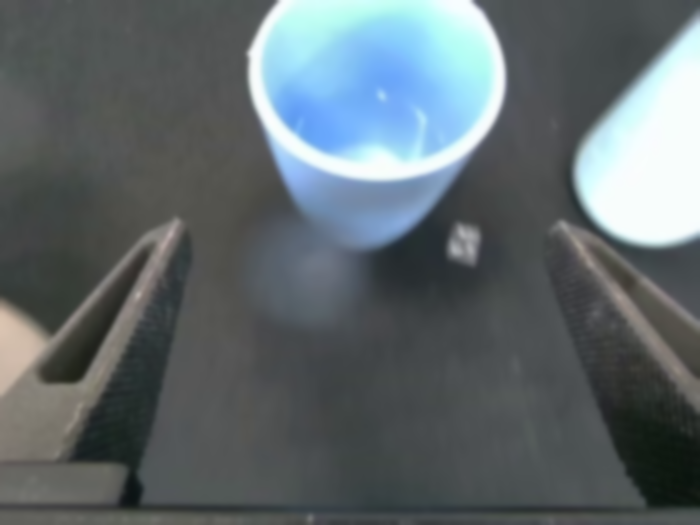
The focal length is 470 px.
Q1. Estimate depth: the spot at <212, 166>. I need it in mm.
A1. The z-distance from the camera to the spot at <212, 166> is 243 millimetres.

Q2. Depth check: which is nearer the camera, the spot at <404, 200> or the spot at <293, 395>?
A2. Between the spot at <404, 200> and the spot at <293, 395>, the one that comes first in depth is the spot at <404, 200>.

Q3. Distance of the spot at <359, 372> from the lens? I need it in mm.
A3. The distance from the camera to the spot at <359, 372> is 216 millimetres.

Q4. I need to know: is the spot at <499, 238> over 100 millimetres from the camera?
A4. yes

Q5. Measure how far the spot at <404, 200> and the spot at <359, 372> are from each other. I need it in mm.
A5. The vector from the spot at <404, 200> to the spot at <359, 372> has a length of 97 millimetres.

